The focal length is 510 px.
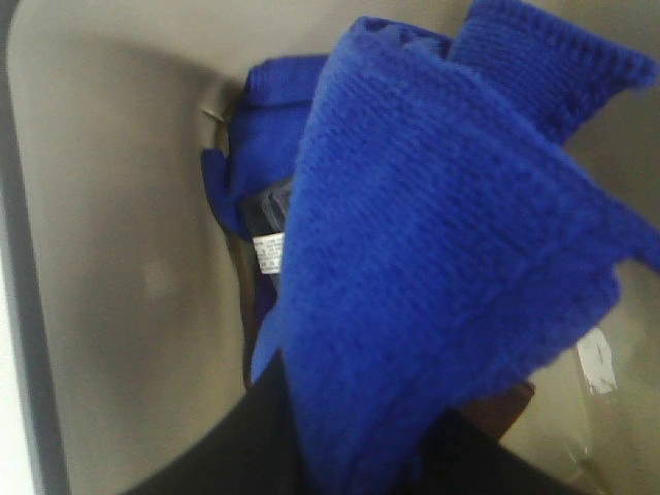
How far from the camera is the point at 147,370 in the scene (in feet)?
0.889

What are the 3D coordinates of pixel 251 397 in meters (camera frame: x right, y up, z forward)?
(-0.013, -0.028, 0.086)

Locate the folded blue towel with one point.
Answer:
[432,269]

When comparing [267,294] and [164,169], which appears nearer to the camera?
[164,169]

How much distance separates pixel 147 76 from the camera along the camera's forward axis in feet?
1.046

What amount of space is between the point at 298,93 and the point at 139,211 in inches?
5.68

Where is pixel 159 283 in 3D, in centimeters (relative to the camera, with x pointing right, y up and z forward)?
(-9.9, -3.1, 30.0)

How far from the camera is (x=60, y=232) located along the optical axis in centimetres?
22.9

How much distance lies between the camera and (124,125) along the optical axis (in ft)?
0.969

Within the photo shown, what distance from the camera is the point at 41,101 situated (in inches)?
9.25

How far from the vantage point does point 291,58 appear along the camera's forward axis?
1.200 ft

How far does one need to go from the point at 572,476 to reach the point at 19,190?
38.7cm

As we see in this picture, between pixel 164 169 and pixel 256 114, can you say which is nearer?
pixel 164 169

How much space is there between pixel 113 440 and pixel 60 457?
1.30 inches

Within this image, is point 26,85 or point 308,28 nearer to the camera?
point 26,85

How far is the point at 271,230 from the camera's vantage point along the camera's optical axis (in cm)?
36.5

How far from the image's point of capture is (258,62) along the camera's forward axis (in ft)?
1.213

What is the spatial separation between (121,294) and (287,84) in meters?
0.187
